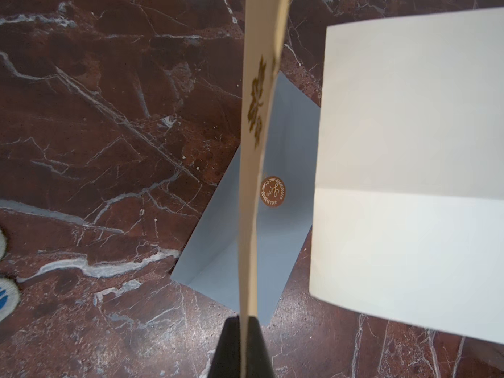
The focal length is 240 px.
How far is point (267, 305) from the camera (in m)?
0.244
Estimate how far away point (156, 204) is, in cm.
21.5
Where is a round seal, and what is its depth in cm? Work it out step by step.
Location: (273, 191)
Edge pixels: (270, 206), (276, 177)
Apparent size = √((276 - 270)² + (206 - 177)²) = 30 px
Real size ≈ 2.9 cm
Depth = focal length · real size / apparent size = 240 · 2.9 / 30 = 23.2 cm
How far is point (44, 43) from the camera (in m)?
0.193
